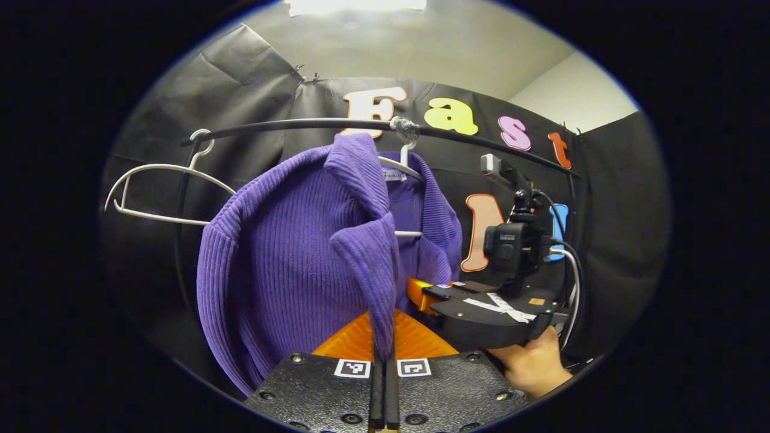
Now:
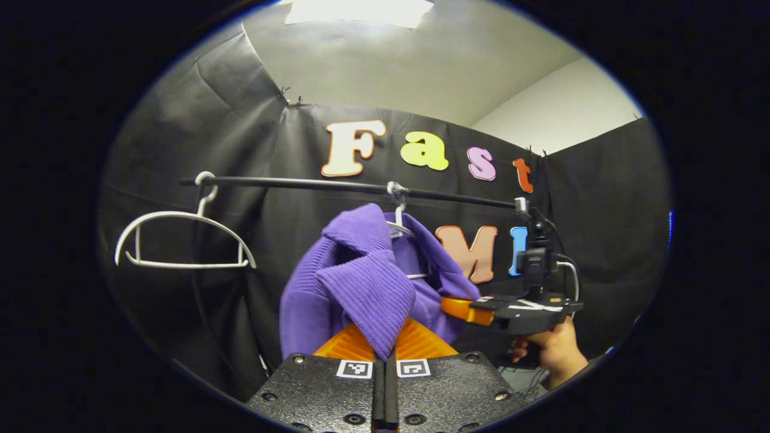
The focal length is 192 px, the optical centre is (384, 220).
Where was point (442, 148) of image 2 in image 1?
[470, 114]
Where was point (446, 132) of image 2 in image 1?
[474, 100]
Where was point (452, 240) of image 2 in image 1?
[484, 210]
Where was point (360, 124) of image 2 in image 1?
[378, 91]
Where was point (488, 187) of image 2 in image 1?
[524, 157]
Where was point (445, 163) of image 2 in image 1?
[474, 129]
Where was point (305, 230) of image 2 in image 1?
hidden
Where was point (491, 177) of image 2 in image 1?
[526, 147]
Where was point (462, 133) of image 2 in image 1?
[491, 103]
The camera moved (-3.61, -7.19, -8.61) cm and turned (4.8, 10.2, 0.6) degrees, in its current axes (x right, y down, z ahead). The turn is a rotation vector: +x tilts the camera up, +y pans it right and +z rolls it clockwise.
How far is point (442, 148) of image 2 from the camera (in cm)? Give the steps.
In image 1: (470, 114)
Lens distortion: too large to triangulate
Estimated depth ≈ 81.9 cm
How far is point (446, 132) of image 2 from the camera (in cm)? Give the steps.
In image 1: (474, 100)
Lens distortion: too large to triangulate
Estimated depth ≈ 86.9 cm
